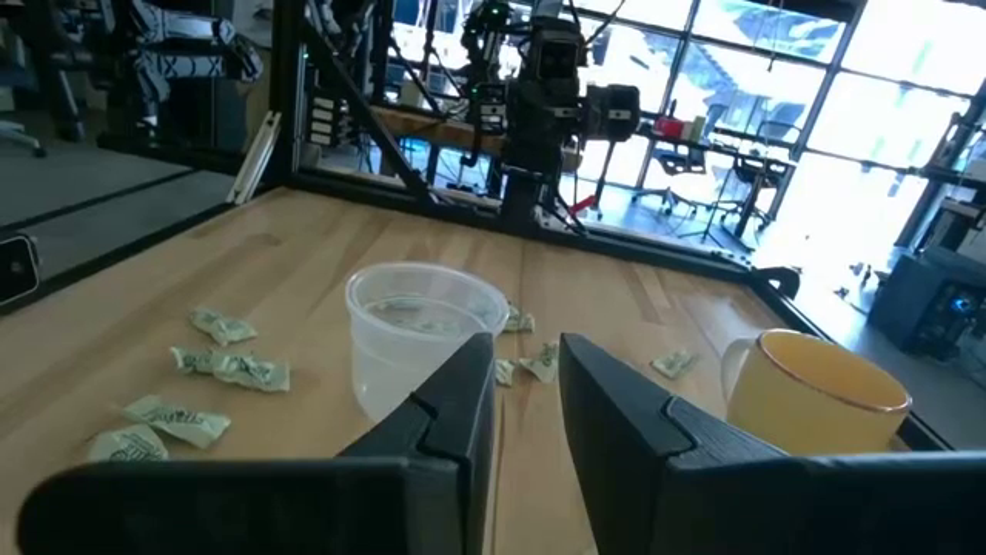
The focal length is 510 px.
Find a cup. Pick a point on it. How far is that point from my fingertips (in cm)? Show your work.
Where the fingertips would meet: at (538, 361), depth ≈ 10.9 cm
Cup: at (812, 398), depth ≈ 28.1 cm
Ahead = object depth - fingertip depth = 28.1 - 10.9 = 17.2 cm
Right of the fingertips ≈ 17.1 cm
Down from the fingertips ≈ 5.1 cm
Total distance = sqrt(ahead^2 + right^2 + down^2) = sqrt(17.2^2 + 17.1^2 + 5.1^2) = 24.8 cm
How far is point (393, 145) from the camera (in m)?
0.726
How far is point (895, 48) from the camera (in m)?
3.985
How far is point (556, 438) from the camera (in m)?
0.354
